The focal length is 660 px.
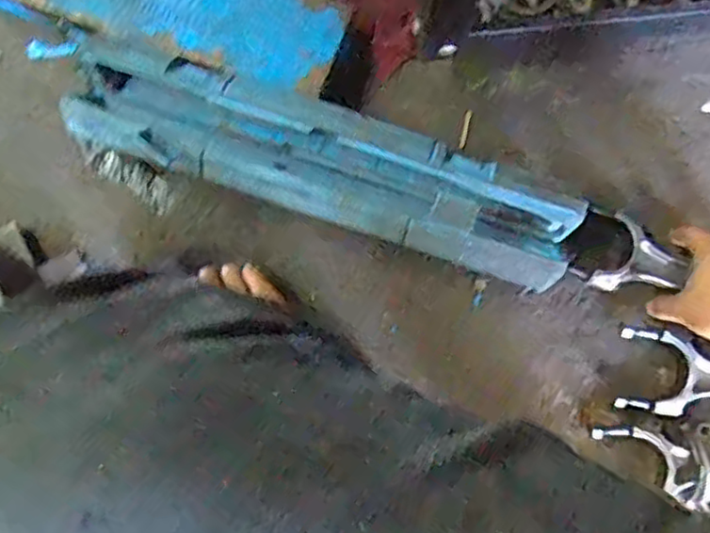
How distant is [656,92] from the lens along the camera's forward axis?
2.211ft

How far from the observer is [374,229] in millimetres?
599

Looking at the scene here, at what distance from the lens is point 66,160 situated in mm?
674

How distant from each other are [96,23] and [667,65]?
0.581 meters

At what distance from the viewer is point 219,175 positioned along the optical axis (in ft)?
1.964

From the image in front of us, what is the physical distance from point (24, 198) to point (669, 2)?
66.1cm

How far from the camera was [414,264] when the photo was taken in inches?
25.55

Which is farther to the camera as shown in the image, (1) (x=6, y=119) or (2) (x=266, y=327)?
(1) (x=6, y=119)

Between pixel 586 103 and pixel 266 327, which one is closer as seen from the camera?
pixel 266 327

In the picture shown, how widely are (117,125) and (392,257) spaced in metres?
0.286

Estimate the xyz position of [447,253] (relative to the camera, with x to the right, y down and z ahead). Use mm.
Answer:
(84, -11, 595)

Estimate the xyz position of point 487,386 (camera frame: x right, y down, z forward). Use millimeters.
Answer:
(127, 116, 636)

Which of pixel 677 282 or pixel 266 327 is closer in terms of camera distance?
pixel 266 327

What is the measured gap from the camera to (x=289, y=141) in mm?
590

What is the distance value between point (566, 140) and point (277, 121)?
0.295 meters

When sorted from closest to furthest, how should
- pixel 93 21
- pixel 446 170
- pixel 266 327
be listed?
1. pixel 266 327
2. pixel 446 170
3. pixel 93 21

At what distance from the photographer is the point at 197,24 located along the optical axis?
639 millimetres

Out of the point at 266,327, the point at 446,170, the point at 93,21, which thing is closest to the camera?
the point at 266,327

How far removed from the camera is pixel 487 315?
0.646 m

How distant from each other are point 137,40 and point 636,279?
53.6cm

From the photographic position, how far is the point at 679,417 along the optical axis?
612 millimetres

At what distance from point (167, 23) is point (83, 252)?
0.238 m

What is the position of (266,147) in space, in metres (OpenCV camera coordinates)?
(-0.080, -0.107, 0.592)
